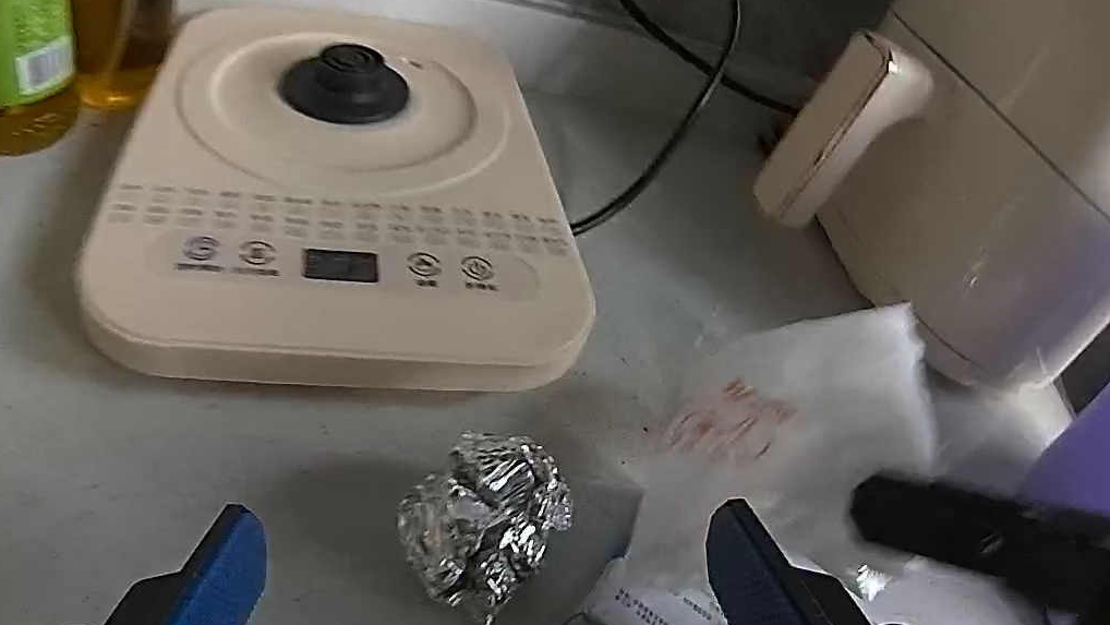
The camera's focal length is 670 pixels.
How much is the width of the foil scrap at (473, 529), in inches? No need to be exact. Around 2 in across.
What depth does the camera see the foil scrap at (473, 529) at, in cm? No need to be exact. The depth is 15 cm.
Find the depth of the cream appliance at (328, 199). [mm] About 227 mm.
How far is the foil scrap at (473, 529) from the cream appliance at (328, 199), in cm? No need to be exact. About 13 cm, straight-line.
